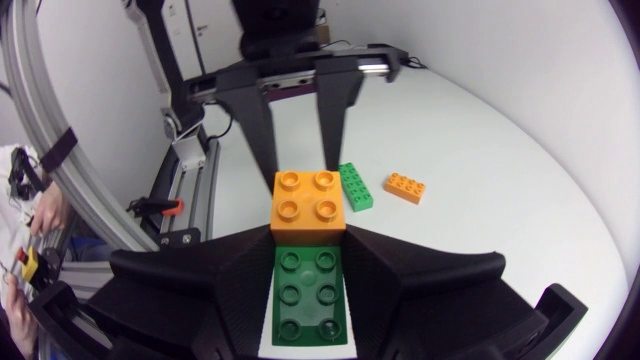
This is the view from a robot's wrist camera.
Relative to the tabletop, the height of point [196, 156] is 5.1 centimeters.
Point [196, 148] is 6.7 centimeters above the tabletop.
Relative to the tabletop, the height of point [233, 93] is 23.9 centimeters.
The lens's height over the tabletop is 28.5 centimeters.
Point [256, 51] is 26.0 centimeters above the tabletop.
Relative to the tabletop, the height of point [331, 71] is 24.3 centimeters.
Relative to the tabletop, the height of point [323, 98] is 23.0 centimeters.
